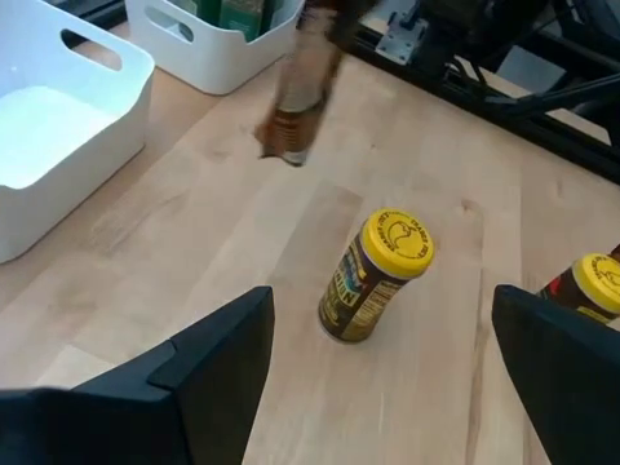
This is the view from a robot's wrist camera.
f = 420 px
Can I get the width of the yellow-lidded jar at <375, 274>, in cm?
4.4 centimeters
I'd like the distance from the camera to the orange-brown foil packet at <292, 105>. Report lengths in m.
0.259 meters
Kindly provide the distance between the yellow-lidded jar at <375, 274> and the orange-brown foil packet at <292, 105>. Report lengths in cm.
11.7 centimeters
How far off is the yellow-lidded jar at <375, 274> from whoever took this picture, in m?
0.263 meters
